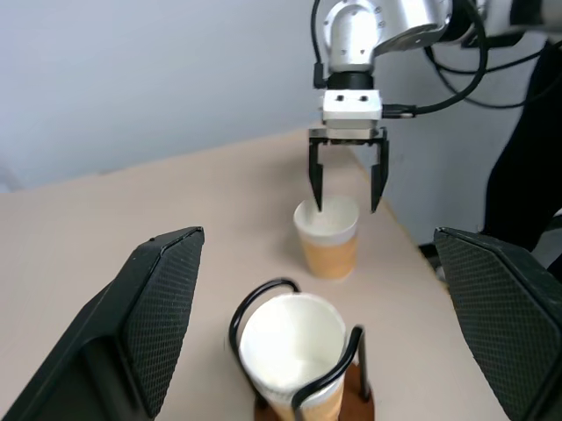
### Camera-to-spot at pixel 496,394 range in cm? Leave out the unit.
7.4

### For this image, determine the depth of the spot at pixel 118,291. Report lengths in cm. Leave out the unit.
6.5

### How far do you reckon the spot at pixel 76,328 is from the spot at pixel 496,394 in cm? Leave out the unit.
8.6

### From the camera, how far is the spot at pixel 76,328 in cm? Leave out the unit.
6.0

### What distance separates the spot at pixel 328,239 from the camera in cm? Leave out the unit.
36.0

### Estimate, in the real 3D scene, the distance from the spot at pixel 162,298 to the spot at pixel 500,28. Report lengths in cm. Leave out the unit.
39.1

